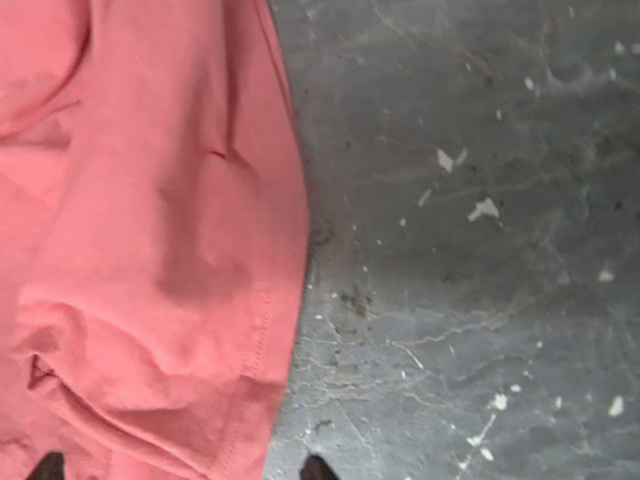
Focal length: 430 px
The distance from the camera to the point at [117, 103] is 17.2 centimetres.
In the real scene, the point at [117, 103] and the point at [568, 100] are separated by 18.6 centimetres, point to point.
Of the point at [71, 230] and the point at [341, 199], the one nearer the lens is the point at [71, 230].
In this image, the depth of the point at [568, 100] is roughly 21.1 centimetres.
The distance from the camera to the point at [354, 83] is 21.4 centimetres.
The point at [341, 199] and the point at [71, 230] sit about 12.6 centimetres from each other.
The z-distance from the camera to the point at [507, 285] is 20.7 centimetres.
